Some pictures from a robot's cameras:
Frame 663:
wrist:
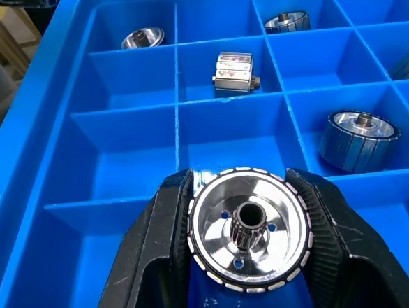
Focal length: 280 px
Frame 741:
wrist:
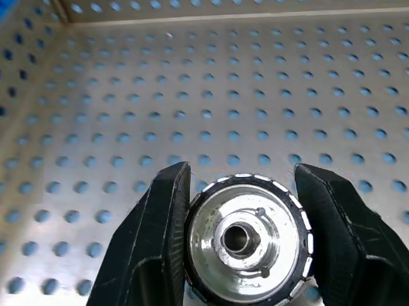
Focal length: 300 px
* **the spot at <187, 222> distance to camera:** 3.4 inches.
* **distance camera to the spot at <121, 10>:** 8.8 inches.
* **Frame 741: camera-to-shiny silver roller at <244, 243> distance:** 3.2 inches.
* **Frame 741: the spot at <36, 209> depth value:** 5.7 inches.
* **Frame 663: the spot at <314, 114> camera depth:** 5.6 inches.
